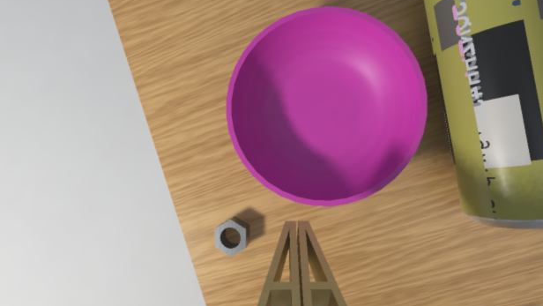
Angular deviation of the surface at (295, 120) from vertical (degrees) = 90
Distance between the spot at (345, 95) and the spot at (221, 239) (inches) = 4.5
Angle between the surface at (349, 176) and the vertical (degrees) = 42
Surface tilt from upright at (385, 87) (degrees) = 49
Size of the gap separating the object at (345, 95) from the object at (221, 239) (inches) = 1.4
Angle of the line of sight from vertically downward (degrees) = 10
